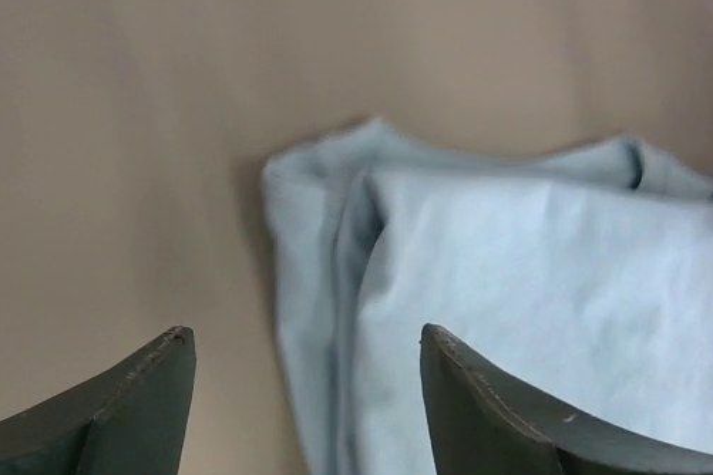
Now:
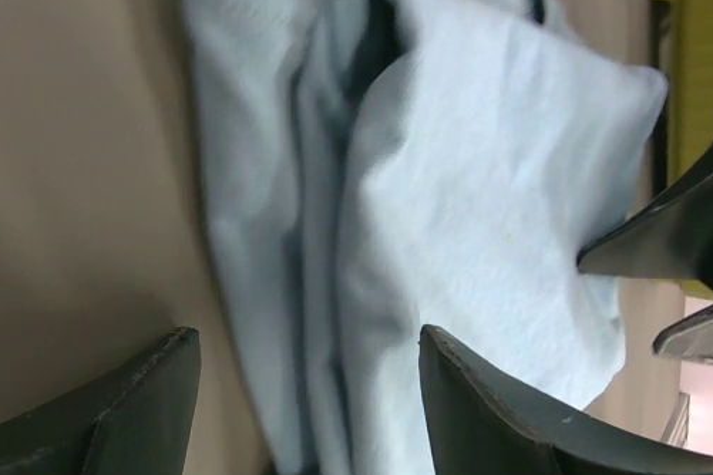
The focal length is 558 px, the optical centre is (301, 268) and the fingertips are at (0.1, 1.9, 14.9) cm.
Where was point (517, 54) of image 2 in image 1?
[560, 212]
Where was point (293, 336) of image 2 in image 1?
[329, 420]
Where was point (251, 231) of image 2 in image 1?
[301, 339]
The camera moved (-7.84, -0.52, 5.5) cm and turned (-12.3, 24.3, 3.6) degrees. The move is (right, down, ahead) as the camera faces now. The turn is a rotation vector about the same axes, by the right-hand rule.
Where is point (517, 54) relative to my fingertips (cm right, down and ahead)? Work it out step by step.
In image 1: (560, 212)
Lens distortion: small
Without the rotation = (560, 212) rotated by (12.3, -24.3, -3.6) degrees = (304, 88)
Disparity in x = 304 - 517 = -213 px
Pixels from centre = 304 - 301 = 3 px
Depth = (focal length · move right - pixels from centre · move ahead) / disparity = (558 · (-7.84) - 3 · 5.5) / (-213) = (-4374.72 - 16.5) / (-213) = -4391.22 / (-213) = 20.6 cm
Right of the camera = (x - centre x) · depth / focal length = (517 - 301) · 20.6 / 558 = 8.0 cm
Down from the camera = (y - centre y) · depth / focal length = (54 - 268) · 20.6 / 558 = -7.9 cm
From the fingertips = (right, down, depth) - fingertips = (8.0, -7.9, 20.6) - (0.1, 1.9, 14.9) = (7.9, -9.8, 5.7) cm
Is that point where the fingertips would close? no
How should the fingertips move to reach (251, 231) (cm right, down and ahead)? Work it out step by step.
In image 1: (301, 339)
Lens distortion: small
Without the rotation = (301, 339) rotated by (12.3, -24.3, -3.6) degrees = (50, 226)
Disparity in x = 50 - 251 = -201 px
Pixels from centre = 50 - 301 = -251 px
Depth = (focal length · move right - pixels from centre · move ahead) / disparity = (558 · (-7.84) - (-251) · 5.5) / (-201) = (-4374.72 - (-1380.5)) / (-201) = -2994.22 / (-201) = 14.9 cm
Right of the camera = (x - centre x) · depth / focal length = (251 - 301) · 14.9 / 558 = -1.3 cm
Down from the camera = (y - centre y) · depth / focal length = (231 - 268) · 14.9 / 558 = -1.0 cm
From the fingertips = (right, down, depth) - fingertips = (-1.3, -1.0, 14.9) - (0.1, 1.9, 14.9) = (-1.4, -2.9, 0.0) cm
Is that point where the fingertips would close? no
